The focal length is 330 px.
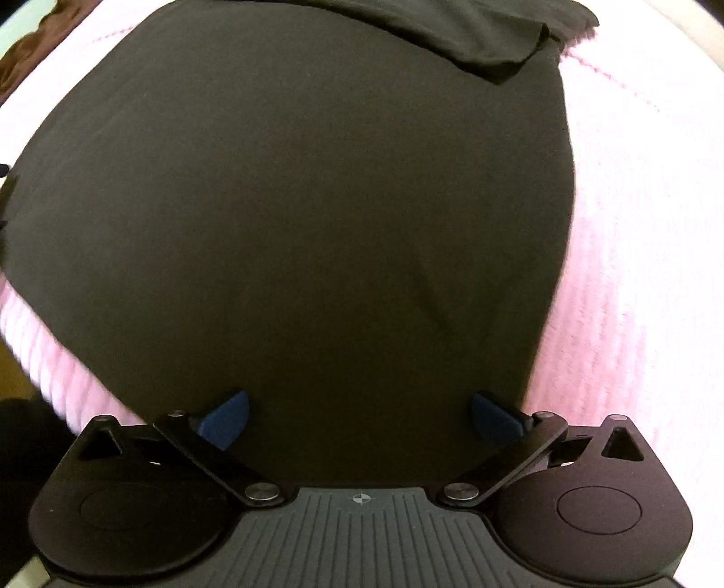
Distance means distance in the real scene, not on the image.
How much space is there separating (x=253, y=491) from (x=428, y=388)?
0.375 ft

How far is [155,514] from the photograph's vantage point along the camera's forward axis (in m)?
0.045

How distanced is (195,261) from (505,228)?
0.548 feet

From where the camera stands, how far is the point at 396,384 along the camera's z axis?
0.514ft

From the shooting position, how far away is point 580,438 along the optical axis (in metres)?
0.073

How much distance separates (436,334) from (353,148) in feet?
0.366

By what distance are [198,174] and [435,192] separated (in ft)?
0.453

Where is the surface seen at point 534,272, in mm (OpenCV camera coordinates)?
(94, -22, 163)

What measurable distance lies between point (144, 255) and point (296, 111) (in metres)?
0.127

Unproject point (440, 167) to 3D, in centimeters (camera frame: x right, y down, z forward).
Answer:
(4.6, -8.1, 17.4)

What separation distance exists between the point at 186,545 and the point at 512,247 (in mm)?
182

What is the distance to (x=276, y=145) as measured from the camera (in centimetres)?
17.8

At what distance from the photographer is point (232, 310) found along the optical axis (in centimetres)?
16.4

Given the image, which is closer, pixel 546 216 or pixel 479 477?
pixel 479 477

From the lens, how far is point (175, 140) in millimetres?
183

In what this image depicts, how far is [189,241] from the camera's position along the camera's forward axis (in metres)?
0.169

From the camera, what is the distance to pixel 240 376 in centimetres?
15.9

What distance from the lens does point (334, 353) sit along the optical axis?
0.524 feet

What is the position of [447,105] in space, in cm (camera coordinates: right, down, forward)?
(5.7, -13.2, 18.3)

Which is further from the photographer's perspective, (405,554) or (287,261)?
(287,261)

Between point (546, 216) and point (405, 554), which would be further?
point (546, 216)
